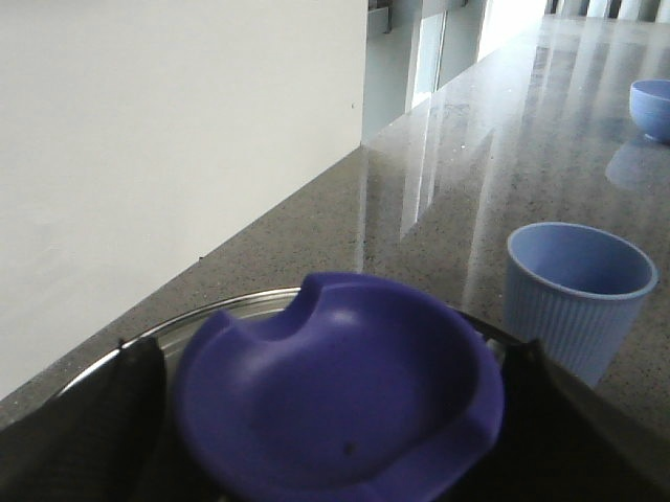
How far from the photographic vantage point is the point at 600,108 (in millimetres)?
885

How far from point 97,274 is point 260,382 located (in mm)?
304

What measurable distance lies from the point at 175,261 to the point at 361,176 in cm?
27.1

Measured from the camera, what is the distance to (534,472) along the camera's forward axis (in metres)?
0.089

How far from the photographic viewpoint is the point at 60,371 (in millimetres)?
341

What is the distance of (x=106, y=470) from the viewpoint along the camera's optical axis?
0.081 meters

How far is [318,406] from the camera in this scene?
0.331 ft

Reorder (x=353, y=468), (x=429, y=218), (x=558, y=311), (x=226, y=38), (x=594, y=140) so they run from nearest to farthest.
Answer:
(x=353, y=468) < (x=558, y=311) < (x=226, y=38) < (x=429, y=218) < (x=594, y=140)

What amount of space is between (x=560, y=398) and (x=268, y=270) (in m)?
0.376

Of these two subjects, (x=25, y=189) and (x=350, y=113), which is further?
(x=350, y=113)

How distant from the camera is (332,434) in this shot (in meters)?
0.096

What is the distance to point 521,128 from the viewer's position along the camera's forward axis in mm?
795

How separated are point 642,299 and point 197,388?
0.265 metres

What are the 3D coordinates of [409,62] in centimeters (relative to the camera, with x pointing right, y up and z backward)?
(20.4, 46.2, -142.5)

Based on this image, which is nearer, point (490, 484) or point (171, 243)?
point (490, 484)

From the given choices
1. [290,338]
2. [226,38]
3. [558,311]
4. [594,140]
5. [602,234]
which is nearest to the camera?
[290,338]

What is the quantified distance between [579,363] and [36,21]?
0.358 metres

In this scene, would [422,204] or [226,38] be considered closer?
[226,38]

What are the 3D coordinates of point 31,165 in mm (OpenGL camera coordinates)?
(-176, 37, -302)

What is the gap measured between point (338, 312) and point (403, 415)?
0.027 metres

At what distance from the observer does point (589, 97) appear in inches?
37.02

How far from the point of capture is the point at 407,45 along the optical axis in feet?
4.616

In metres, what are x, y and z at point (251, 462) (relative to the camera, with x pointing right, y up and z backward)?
(-0.014, -0.040, -0.089)
